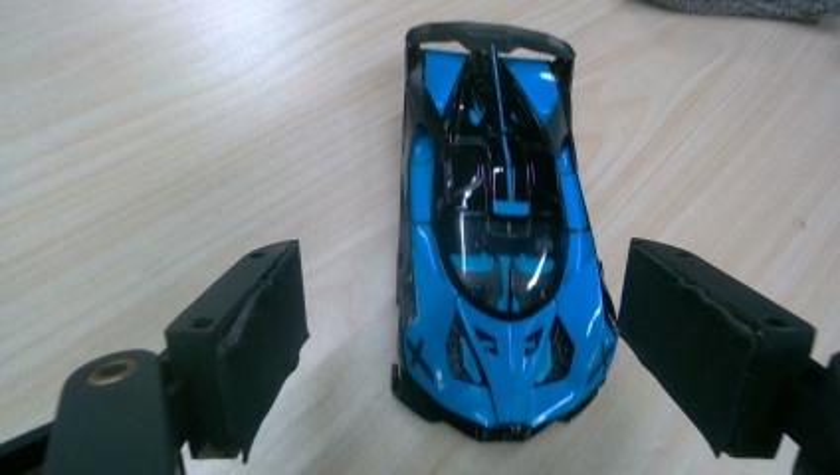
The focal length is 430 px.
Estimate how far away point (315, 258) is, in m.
0.156
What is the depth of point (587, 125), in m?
0.202
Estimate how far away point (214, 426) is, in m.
0.064
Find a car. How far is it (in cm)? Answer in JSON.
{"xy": [506, 327], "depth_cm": 12.9}
